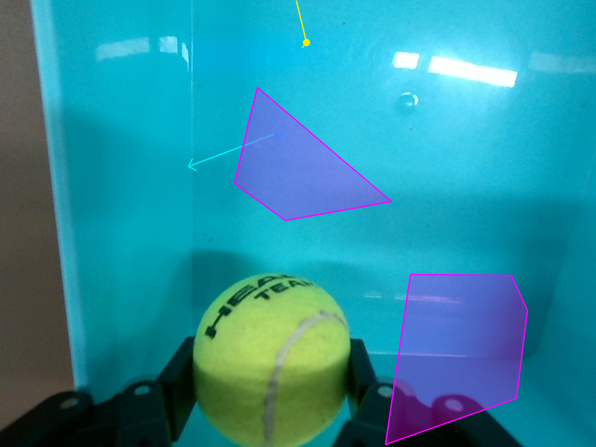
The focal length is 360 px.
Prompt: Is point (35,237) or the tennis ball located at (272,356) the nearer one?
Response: The tennis ball located at (272,356).

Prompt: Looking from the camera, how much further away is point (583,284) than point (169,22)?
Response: 4.8 cm.

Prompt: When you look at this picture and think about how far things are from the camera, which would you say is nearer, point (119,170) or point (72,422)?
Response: Point (72,422).

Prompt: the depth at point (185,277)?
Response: 19.7 cm.

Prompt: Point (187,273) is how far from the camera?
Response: 20.0 cm.

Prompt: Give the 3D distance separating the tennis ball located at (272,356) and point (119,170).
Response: 8.1 cm.

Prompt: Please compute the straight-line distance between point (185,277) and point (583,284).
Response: 22.1 cm.

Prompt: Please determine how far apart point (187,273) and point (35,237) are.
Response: 8.5 cm.

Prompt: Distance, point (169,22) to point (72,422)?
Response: 14.9 cm.

